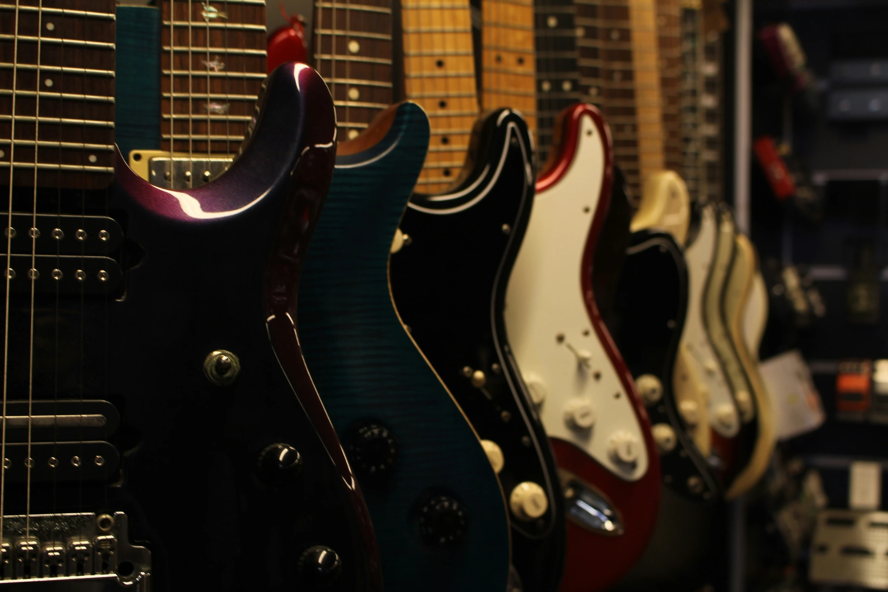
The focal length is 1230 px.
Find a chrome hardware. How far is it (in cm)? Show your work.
Location: (590, 507)
Edge pixels: (559, 469), (618, 534)
Size in the image = √((618 - 559)² + (534 - 469)²) = 88 px
Physical size ≈ 6.0 cm
Distance from the camera = focal length · physical size / size in the image = 1230 · 6.0 / 88 = 83.9 cm
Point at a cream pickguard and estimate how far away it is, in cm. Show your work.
Location: (566, 320)
Edge pixels: (582, 118), (601, 464)
Size in the image = √((601 - 582)² + (464 - 118)²) = 347 px
Physical size ≈ 24.3 cm
Distance from the camera = focal length · physical size / size in the image = 1230 · 24.3 / 347 = 86.1 cm
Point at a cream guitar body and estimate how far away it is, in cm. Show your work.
Location: (747, 357)
Edge pixels: (740, 235), (750, 488)
Size in the image = √((750 - 740)² + (488 - 235)²) = 253 px
Physical size ≈ 24.4 cm
Distance from the camera = focal length · physical size / size in the image = 1230 · 24.4 / 253 = 118.6 cm
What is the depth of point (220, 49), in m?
0.74
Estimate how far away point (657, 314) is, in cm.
97.5
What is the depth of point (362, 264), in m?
0.70
